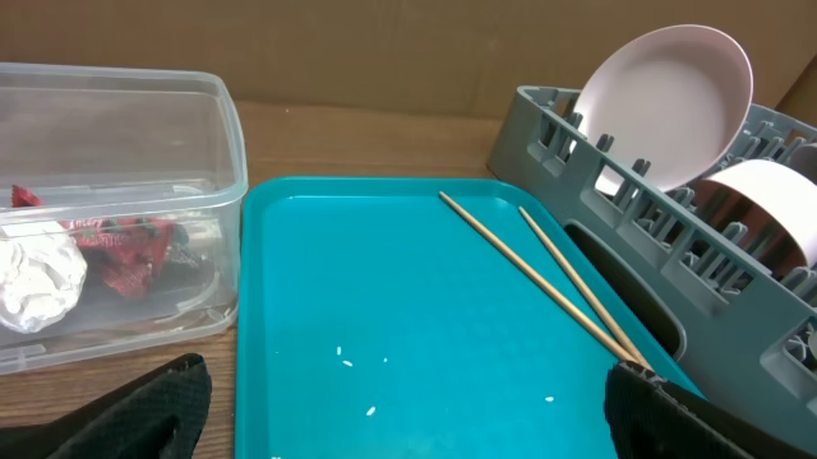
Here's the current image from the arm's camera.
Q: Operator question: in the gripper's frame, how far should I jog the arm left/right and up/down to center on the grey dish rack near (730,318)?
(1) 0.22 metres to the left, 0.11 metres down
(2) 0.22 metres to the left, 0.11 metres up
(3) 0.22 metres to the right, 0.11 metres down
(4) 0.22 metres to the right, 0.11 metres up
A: (3) 0.22 metres to the right, 0.11 metres down
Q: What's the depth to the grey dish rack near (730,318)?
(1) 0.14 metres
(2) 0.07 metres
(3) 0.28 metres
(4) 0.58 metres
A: (3) 0.28 metres
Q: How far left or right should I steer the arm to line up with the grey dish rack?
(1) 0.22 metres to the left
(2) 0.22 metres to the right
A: (2) 0.22 metres to the right
